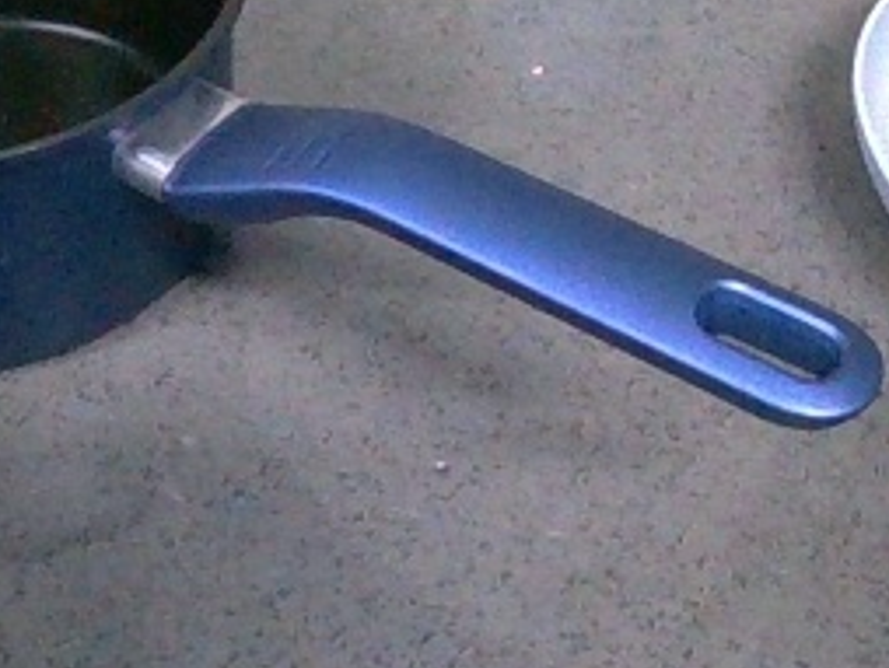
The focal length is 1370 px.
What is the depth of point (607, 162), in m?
0.450
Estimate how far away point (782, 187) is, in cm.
44.1
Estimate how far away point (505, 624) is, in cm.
33.8
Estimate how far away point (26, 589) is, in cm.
34.0
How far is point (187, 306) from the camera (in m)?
0.399
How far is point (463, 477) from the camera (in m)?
0.365
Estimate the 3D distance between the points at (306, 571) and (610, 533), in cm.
8.1
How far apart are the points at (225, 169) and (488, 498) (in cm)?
11.2
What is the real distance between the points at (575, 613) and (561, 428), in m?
0.059
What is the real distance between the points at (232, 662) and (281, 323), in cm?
11.0
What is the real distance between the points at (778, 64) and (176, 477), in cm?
27.5
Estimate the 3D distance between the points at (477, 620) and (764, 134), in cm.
22.0
